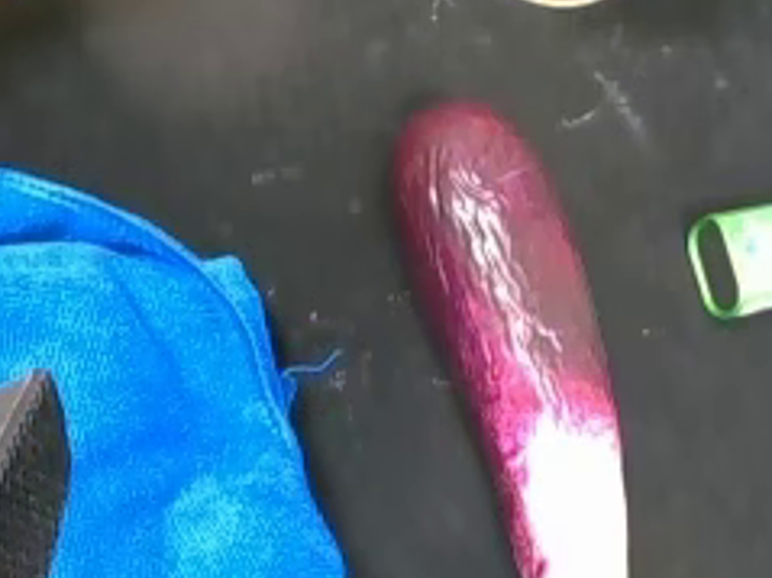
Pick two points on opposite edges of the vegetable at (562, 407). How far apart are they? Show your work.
Real size ≈ 3.5 cm
Opposite edges: (484, 434), (612, 391)
Size in the image = sqrt((612 - 484)^2 + (434 - 391)^2) = 135 px
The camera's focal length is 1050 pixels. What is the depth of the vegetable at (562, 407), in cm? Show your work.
Distance from the camera = focal length * real size / size in the image = 1050 * 3.5 / 135 = 27.2 cm
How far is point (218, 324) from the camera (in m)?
0.255
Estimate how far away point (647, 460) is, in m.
0.304
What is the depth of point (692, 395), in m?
0.312
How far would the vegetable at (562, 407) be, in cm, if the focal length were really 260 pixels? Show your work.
Distance from the camera = focal length * real size / size in the image = 260 * 3.5 / 135 = 6.7 cm
